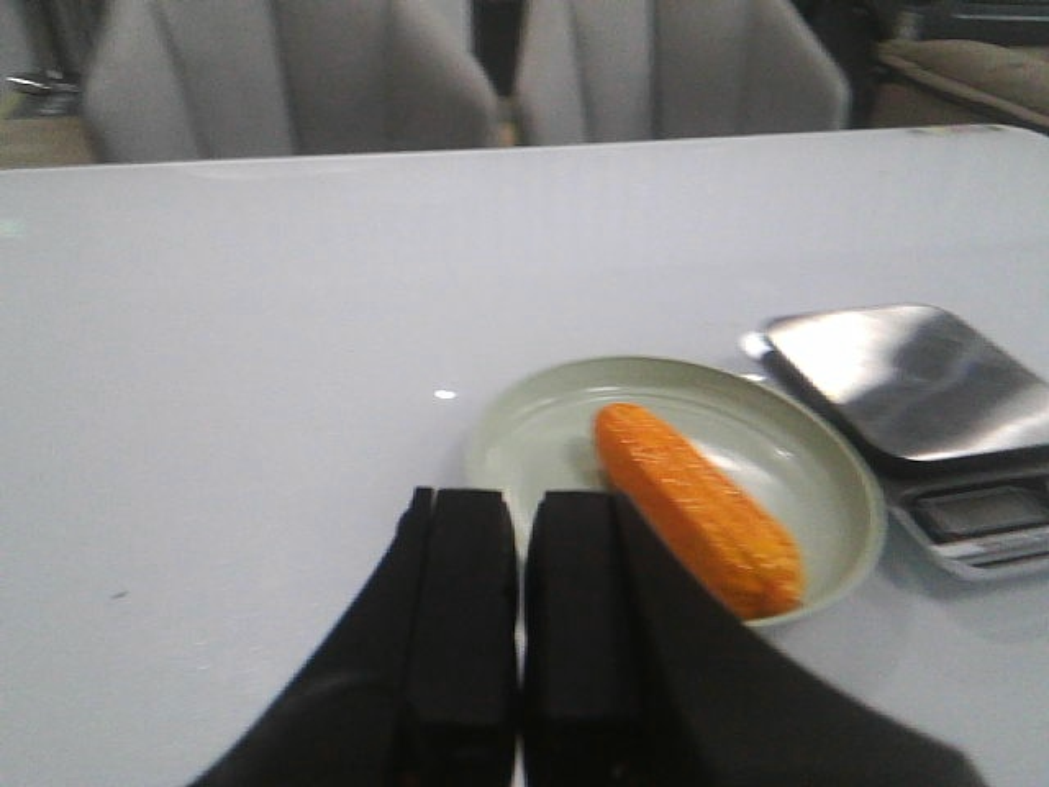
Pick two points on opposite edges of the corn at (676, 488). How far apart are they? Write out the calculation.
Actual size ≈ 13.2 cm
Edges: (599, 411), (794, 606)
Size in pixels = √((794 - 599)² + (606 - 411)²) = 276 px
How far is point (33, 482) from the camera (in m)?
0.419
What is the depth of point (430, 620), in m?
0.083
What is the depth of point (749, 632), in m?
0.078
